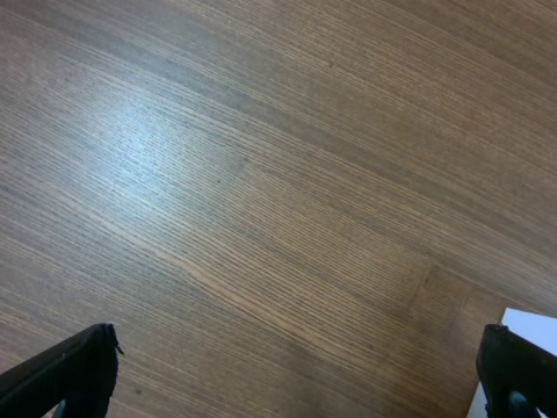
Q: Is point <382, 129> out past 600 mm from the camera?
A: No.
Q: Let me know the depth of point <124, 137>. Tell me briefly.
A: That's 292 mm.
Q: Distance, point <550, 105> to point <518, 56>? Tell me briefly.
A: Roughly 50 mm in a straight line.
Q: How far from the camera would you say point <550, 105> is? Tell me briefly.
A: Roughly 306 mm from the viewpoint.
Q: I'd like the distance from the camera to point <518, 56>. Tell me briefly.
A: Roughly 311 mm from the viewpoint.
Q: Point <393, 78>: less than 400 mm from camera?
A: Yes.
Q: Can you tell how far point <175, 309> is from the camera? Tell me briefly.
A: Looks like 275 mm.
